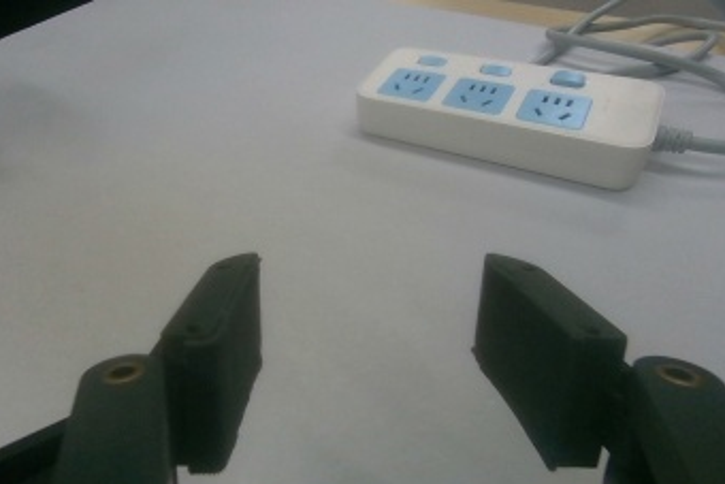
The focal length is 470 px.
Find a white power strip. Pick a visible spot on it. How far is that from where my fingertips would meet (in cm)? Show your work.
Where the fingertips would meet: pixel (364, 282), depth ≈ 11.2 cm
White power strip: pixel (561, 122), depth ≈ 24.4 cm
Forward = object depth - fingertip depth = 24.4 - 11.2 = 13.2 cm
Right of the fingertips ≈ 11.5 cm
Down from the fingertips ≈ -7.7 cm
Straight-line distance = √(forward² + right² + down²) = √(13.2² + 11.5² + (-7.7)²) = 19.1 cm
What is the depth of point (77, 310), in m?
0.229
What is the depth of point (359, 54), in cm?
38.7
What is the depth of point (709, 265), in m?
0.209
